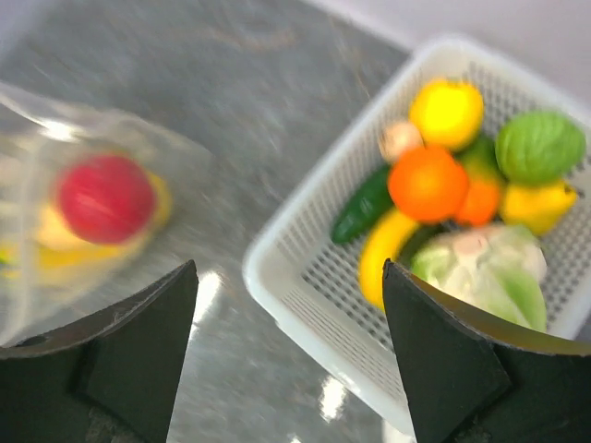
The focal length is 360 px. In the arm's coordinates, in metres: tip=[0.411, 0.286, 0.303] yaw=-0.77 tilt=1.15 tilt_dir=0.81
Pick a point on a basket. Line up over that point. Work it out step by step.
Basket: pixel (278, 295)
Going straight down, the gripper lands at: (297, 304)
Gap right in the picture ≈ -0.018 m
Gap up in the picture ≈ 0.007 m
Picture right, in the arm's axes = (cos(yaw), sin(yaw)) = (cos(-0.77), sin(-0.77)) = (0.718, -0.696)
Picture up, in the arm's axes = (-sin(yaw), cos(yaw)) = (0.696, 0.718)
Move = gap right × picture right + gap up × picture up = -0.018 × (0.718, -0.696) + 0.007 × (0.696, 0.718) = (-0.008, 0.018) m
Target = tip + move = (0.411, 0.286) + (-0.008, 0.018) = (0.403, 0.304) m
Distance to move = √((-0.008)² + 0.018²) = 0.01970 m
Lined up before moving (within 0.02 m)? 0.01970 < 0.02, so yes
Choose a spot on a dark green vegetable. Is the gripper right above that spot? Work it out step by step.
Dark green vegetable: pixel (365, 208)
Going straight down, the gripper lands at: (297, 304)
Gap right in the picture ≈ 0.076 m
Gap up in the picture ≈ 0.106 m
Picture right, in the arm's axes = (cos(yaw), sin(yaw)) = (cos(-0.77), sin(-0.77)) = (0.718, -0.696)
Picture up, in the arm's axes = (-sin(yaw), cos(yaw)) = (0.696, 0.718)
Move = gap right × picture right + gap up × picture up = 0.076 × (0.718, -0.696) + 0.106 × (0.696, 0.718) = (0.128, 0.023) m
Target = tip + move = (0.411, 0.286) + (0.128, 0.023) = (0.539, 0.309) m
Distance to move = √(0.128² + 0.023²) = 0.130 m
Lined up (within 0.02 m)? 0.130 ≥ 0.02, so no
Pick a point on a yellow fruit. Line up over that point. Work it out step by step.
Yellow fruit: pixel (445, 111)
Going straight down, the gripper lands at: (297, 304)
Gap right in the picture ≈ 0.155 m
Gap up in the picture ≈ 0.192 m
Picture right, in the arm's axes = (cos(yaw), sin(yaw)) = (cos(-0.77), sin(-0.77)) = (0.718, -0.696)
Picture up, in the arm's axes = (-sin(yaw), cos(yaw)) = (0.696, 0.718)
Move = gap right × picture right + gap up × picture up = 0.155 × (0.718, -0.696) + 0.192 × (0.696, 0.718) = (0.245, 0.030) m
Target = tip + move = (0.411, 0.286) + (0.245, 0.030) = (0.656, 0.316) m
Distance to move = √(0.245² + 0.030²) = 0.247 m
Lined up before moving (within 0.02 m)? 0.247 ≥ 0.02, so no
